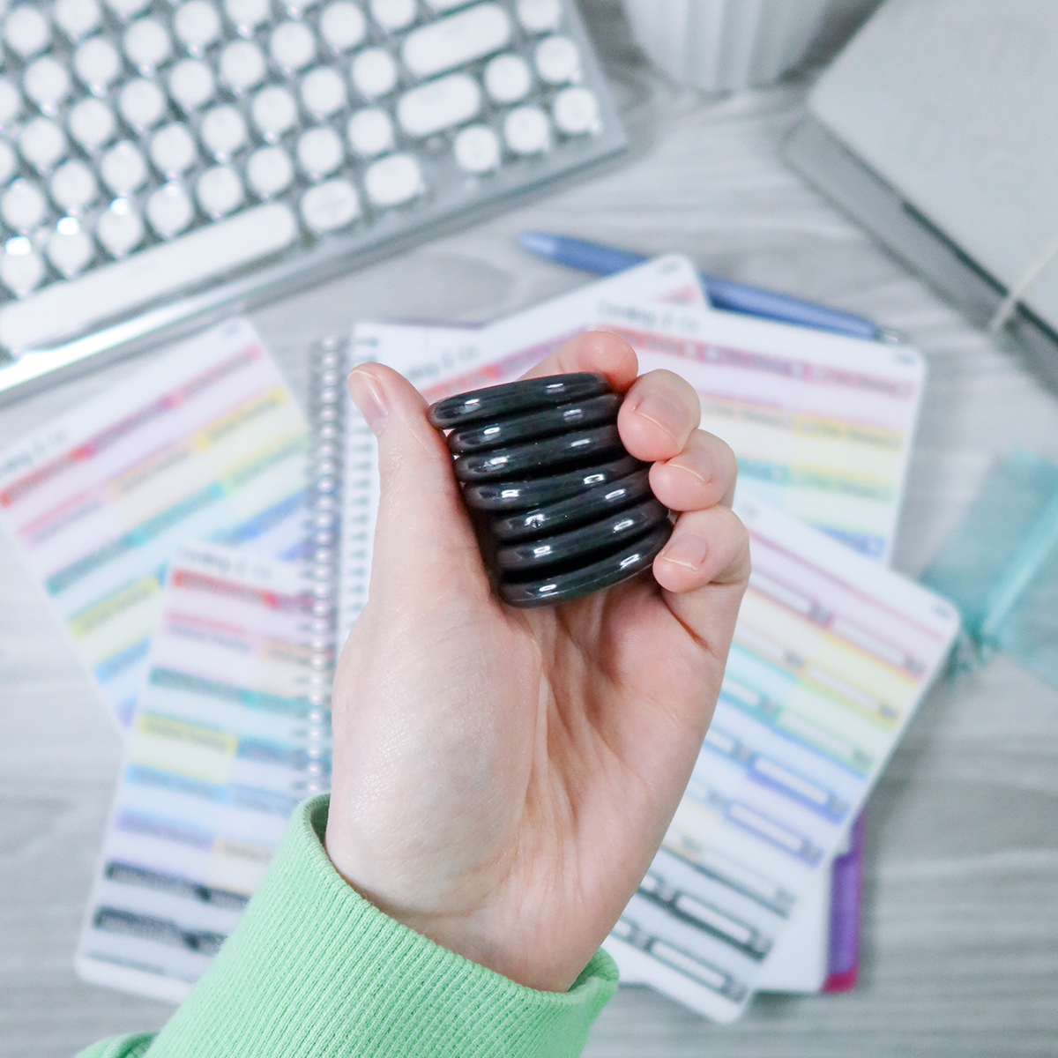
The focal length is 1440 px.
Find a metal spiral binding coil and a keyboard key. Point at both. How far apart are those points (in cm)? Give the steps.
Metal spiral binding coil: at (322, 543), depth ≈ 48.4 cm
Keyboard key: at (439, 105), depth ≈ 45.6 cm
Difference across the image ≈ 14.5 cm
Depth difference = 48.4 − 45.6 = 2.8 cm
Distance = √(difference across the image² + depth difference²) = √(14.5² + 2.8²) = 14.8 cm
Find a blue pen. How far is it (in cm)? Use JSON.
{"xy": [709, 286], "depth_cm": 48.6}
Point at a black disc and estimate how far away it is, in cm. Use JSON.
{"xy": [515, 398], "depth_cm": 35.0}
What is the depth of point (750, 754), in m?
0.475
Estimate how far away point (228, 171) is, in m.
0.456
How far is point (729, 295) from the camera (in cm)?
48.6
